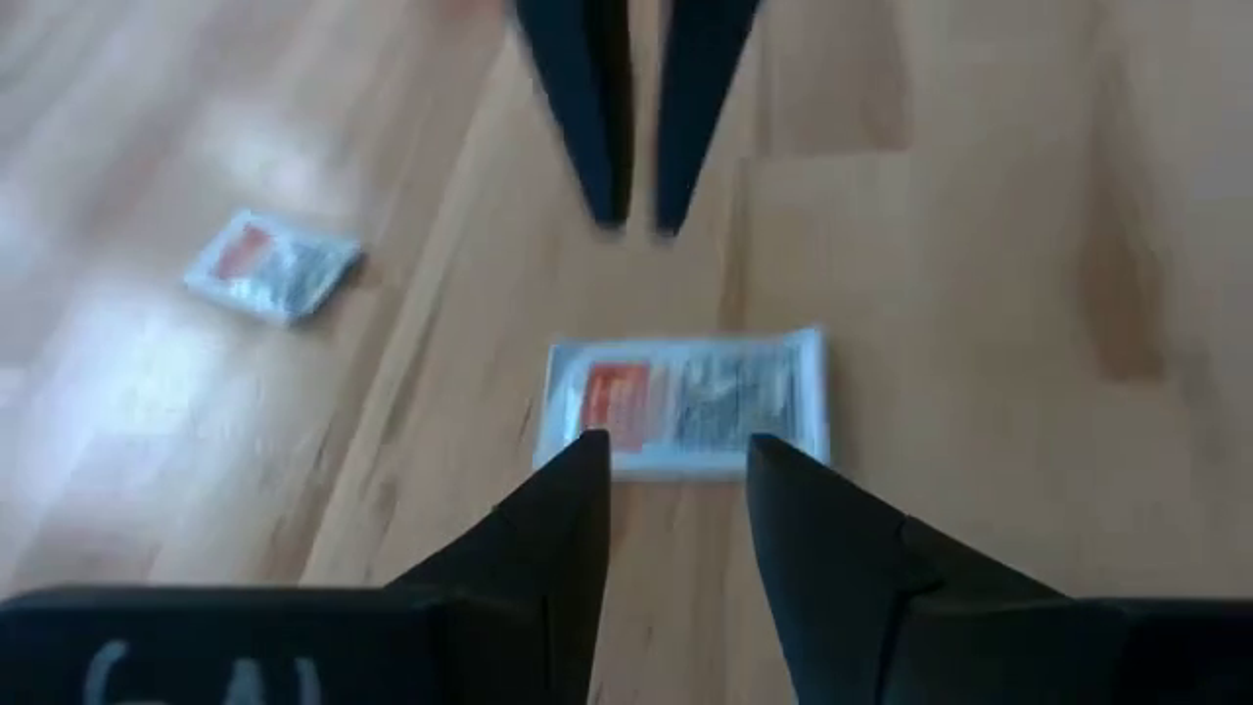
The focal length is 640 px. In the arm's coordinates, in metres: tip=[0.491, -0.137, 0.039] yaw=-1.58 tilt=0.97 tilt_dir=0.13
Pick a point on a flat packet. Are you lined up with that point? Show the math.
Flat packet: at (684, 400)
Where the gripper would land, going straight down: (706, 521)
Offset right in the image ~ -0.002 m
Offset up in the image ~ 0.027 m
Image right, in the arm's axes = (cos(yaw), sin(yaw)) = (cos(-1.58), sin(-1.58)) = (-0.009, -1.000)
Image up, in the arm's axes = (-sin(yaw), cos(yaw)) = (1.000, -0.009)
Move = offset right * image right + offset up * image up = -0.002 * (-0.009, -1.000) + 0.027 * (1.000, -0.009) = (0.027, 0.002) m
Goal = tip + move = (0.491, -0.137) + (0.027, 0.002) = (0.518, -0.135) m
Distance to move = sqrt(0.027**2 + 0.002**2) = 0.027 m
Lined up (within 0.02 m)? 0.027 >= 0.02, so no
